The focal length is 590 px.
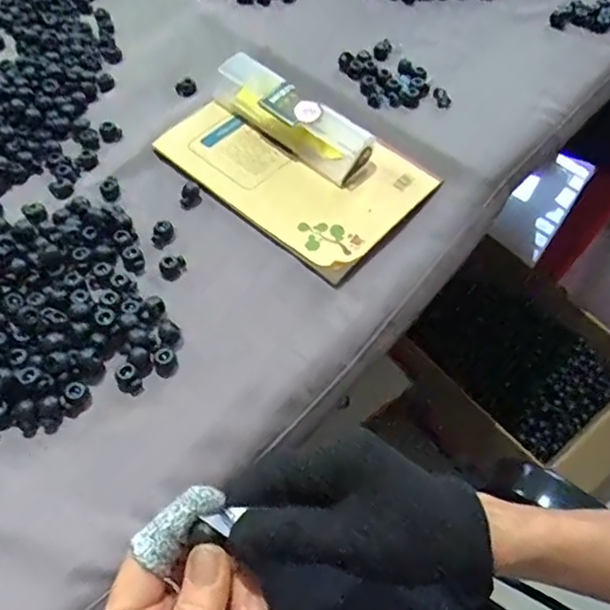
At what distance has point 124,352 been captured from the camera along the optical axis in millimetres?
395

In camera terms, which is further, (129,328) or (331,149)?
(331,149)

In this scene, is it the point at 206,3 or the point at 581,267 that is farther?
the point at 581,267

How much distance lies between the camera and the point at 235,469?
1.220ft

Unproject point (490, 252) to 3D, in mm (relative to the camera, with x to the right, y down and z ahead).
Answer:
(274, -78, 875)

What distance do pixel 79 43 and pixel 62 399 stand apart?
0.394 metres

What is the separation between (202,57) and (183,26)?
56mm

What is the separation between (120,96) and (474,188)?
33.9 cm

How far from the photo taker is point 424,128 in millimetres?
534

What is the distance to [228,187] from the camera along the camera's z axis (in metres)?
0.491

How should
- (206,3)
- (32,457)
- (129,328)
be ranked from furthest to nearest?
(206,3) → (129,328) → (32,457)

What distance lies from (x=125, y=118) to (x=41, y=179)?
0.104 meters

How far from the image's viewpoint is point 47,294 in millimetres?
417

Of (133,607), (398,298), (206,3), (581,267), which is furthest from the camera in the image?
(581,267)

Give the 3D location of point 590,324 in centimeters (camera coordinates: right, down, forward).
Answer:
(41.4, 2.9, 85.7)

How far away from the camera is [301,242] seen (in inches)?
18.12

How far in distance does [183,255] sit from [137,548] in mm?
250

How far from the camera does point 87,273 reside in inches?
17.02

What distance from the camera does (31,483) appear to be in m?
0.355

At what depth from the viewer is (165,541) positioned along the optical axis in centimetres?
25.6

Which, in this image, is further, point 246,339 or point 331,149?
point 331,149

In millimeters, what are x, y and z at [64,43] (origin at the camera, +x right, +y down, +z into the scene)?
(-238, -259, 586)

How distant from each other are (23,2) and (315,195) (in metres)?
0.408
